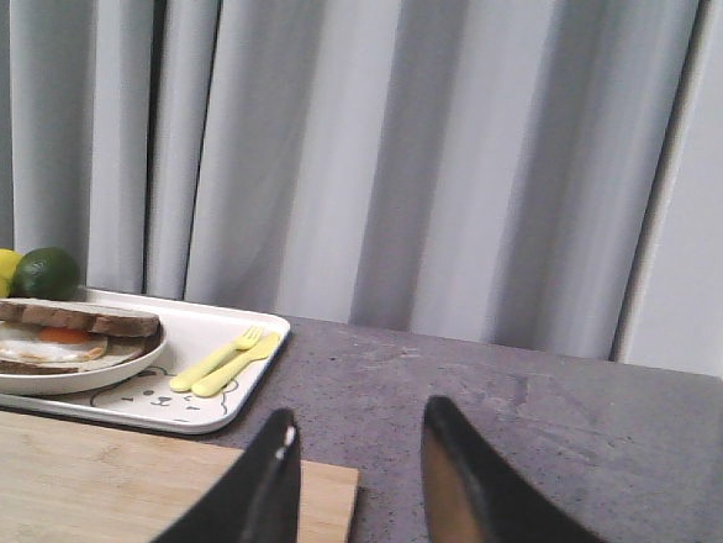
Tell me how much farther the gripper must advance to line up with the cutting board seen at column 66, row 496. 20.9 centimetres
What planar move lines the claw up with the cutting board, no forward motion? left 18.2 centimetres; down 18.6 centimetres
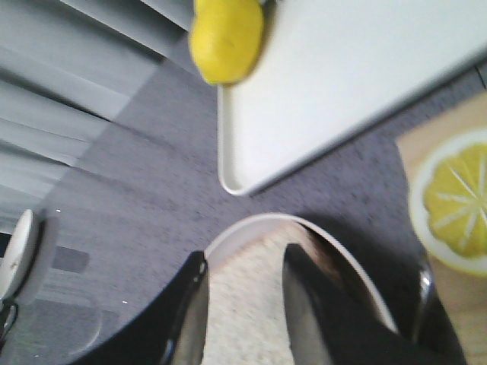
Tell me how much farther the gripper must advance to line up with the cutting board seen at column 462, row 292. 3.0 centimetres
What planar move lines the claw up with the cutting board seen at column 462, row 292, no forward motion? right 8.7 centimetres; down 2.8 centimetres
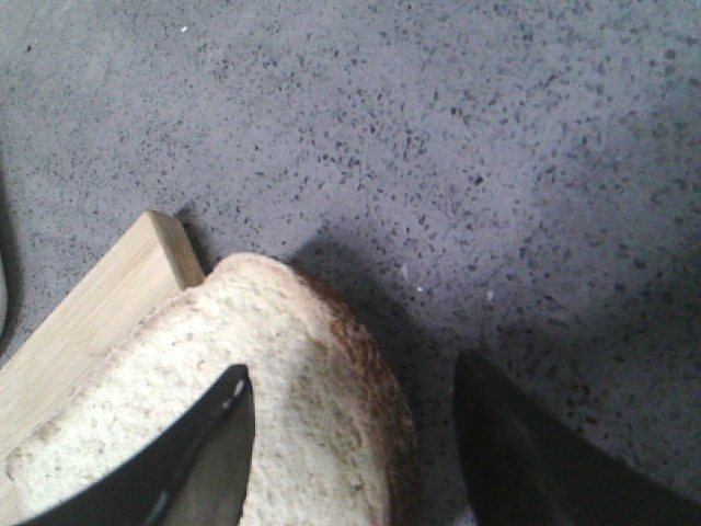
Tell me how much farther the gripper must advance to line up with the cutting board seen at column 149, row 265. 9.7 centimetres
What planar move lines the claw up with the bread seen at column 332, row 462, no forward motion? left 0.7 centimetres; down 2.2 centimetres
